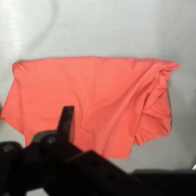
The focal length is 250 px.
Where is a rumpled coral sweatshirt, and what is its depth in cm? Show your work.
Location: (98, 100)
Opposite edges: (5, 102), (171, 110)
Apparent size = sqrt((171 - 5)^2 + (110 - 102)^2) = 166 px
True size ≈ 41.1 cm
Distance from the camera = focal length * true size / apparent size = 250 * 41.1 / 166 = 61.9 cm
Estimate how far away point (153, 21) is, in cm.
57.6
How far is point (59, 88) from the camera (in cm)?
60.7
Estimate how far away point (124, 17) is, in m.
0.573
